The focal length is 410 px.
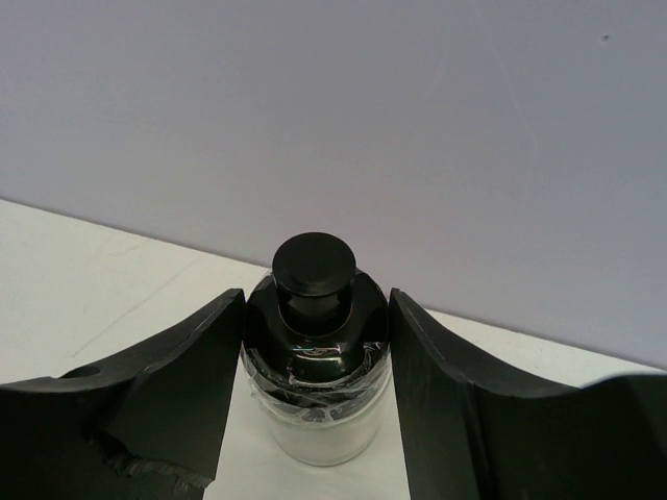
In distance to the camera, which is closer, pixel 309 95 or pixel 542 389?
pixel 542 389

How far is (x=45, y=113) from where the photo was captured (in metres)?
0.240

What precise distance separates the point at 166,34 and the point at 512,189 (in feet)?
0.533

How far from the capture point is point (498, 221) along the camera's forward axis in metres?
0.195

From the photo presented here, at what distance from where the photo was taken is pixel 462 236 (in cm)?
21.1

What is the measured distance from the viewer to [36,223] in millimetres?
327

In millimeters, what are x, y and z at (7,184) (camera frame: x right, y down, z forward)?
(-264, -58, 327)

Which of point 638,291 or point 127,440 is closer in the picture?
point 127,440

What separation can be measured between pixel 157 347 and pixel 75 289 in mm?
244

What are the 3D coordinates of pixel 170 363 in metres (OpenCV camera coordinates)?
(-0.033, 0.022, 0.082)

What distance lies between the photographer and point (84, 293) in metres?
0.286

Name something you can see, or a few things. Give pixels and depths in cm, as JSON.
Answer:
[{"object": "cream-bodied bottle", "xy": [317, 417], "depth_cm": 14.4}]

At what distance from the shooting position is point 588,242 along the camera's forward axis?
0.187 m

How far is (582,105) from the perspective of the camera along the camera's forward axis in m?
0.141

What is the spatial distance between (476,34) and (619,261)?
129mm

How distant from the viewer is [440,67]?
14.6 centimetres

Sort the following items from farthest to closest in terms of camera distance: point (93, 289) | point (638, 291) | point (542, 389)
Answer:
point (93, 289) > point (638, 291) > point (542, 389)

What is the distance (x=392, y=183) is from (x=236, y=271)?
0.144m
